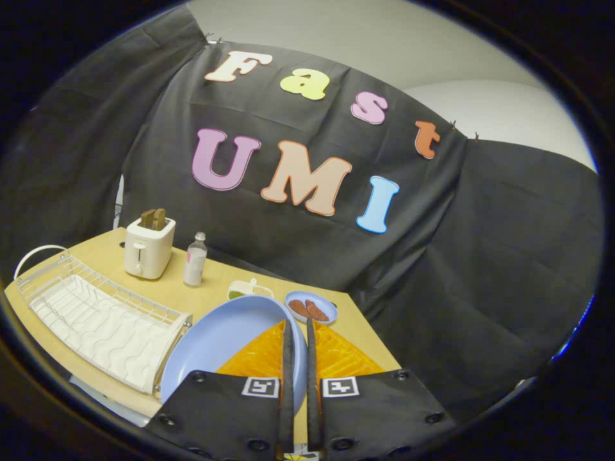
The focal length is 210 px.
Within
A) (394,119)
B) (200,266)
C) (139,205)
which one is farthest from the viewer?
(394,119)

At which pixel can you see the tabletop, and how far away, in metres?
[221, 282], 0.699 metres

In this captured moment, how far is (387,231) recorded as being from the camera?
103.9 cm

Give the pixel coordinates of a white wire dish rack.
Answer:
(100,317)

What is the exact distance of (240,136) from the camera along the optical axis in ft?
2.832

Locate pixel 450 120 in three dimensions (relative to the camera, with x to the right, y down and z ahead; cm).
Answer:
(116.3, -104.2, 117.0)

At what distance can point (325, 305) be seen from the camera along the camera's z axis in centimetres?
74.7

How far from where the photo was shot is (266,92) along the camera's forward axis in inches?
32.82

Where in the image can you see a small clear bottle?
(195, 259)

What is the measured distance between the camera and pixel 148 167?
814 mm

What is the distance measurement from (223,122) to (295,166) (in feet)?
1.463

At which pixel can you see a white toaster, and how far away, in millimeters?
(148, 246), 481 millimeters

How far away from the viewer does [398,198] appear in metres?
1.038

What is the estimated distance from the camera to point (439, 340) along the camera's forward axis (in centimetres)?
78.3

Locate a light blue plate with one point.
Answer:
(221, 342)

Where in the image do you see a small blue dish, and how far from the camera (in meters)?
[311,307], 0.710 meters

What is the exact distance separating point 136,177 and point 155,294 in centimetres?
80.2

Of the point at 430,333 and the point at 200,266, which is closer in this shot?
the point at 200,266

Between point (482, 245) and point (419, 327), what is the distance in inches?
24.37

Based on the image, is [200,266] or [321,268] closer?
[200,266]

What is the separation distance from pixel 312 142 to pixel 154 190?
0.840m

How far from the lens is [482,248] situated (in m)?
0.811

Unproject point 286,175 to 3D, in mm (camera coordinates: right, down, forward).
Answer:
(-97, -291, 924)
